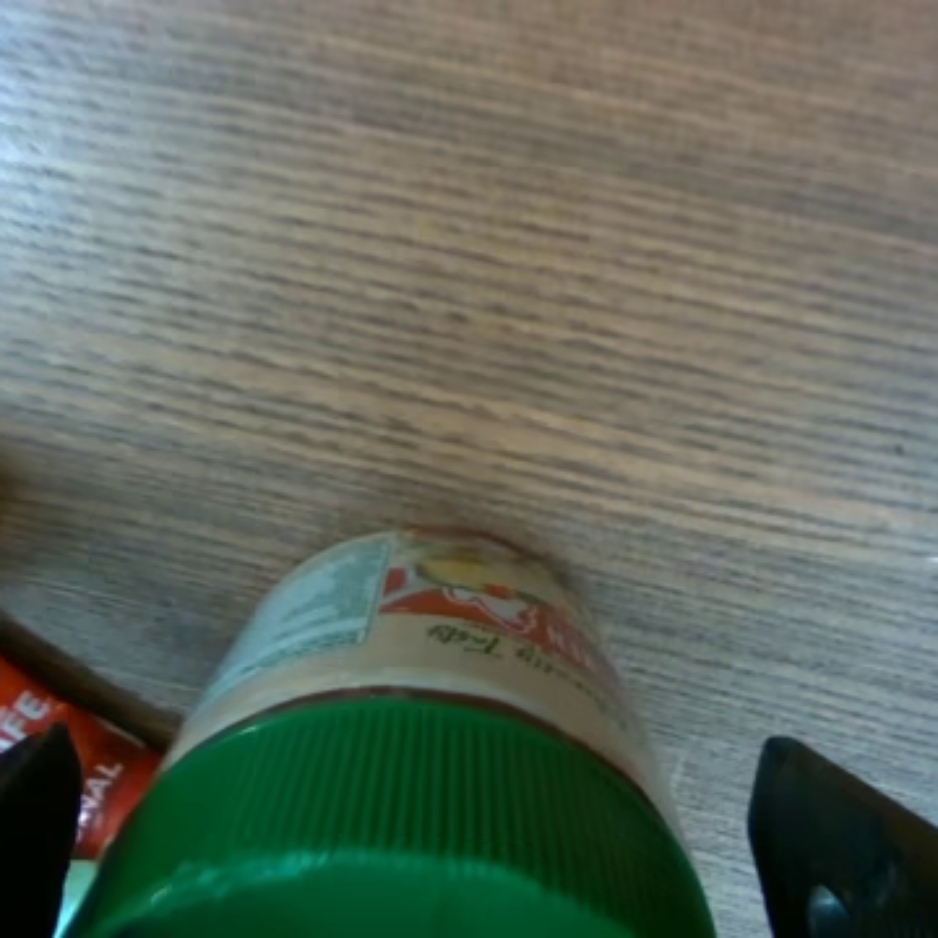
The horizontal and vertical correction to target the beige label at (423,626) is 0.1 cm to the right and 1.5 cm up.
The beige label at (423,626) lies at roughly 9.6 cm from the camera.
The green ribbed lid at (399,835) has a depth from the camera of 6.3 cm.
